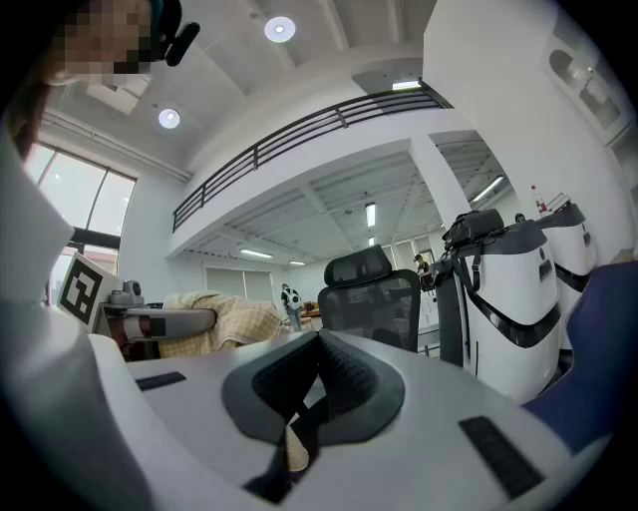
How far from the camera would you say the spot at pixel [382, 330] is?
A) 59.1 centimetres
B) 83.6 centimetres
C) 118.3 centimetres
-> A
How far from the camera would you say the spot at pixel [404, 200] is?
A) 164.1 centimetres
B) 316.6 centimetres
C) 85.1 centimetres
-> B
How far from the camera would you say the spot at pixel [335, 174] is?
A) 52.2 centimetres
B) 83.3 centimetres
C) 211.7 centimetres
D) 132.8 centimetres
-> C
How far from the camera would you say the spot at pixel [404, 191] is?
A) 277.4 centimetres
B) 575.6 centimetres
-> A
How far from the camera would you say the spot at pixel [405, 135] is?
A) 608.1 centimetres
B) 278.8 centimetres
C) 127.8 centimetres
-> C
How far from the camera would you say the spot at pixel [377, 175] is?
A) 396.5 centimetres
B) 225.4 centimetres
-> B
